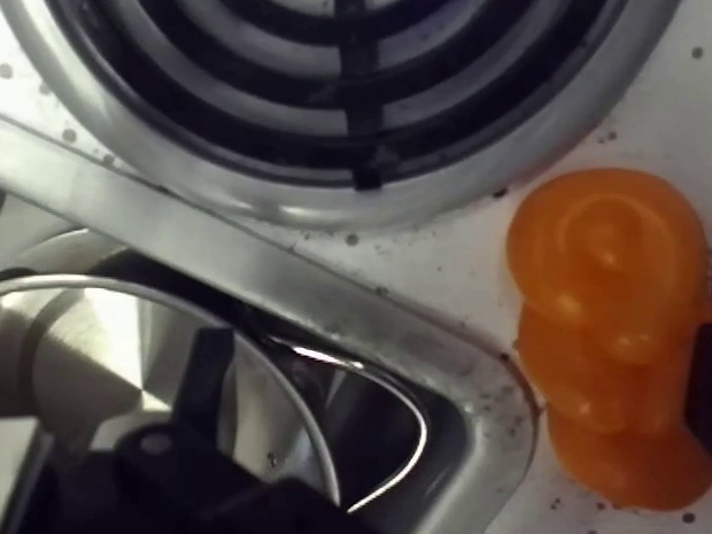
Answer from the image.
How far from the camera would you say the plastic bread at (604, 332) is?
Maybe 15.9 cm.
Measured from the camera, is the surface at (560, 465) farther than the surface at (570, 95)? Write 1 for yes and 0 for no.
1
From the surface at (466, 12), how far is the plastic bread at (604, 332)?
Roughly 6.4 cm.
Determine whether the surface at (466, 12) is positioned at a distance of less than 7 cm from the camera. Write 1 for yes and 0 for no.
0
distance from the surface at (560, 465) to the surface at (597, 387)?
Just about 2.8 cm.
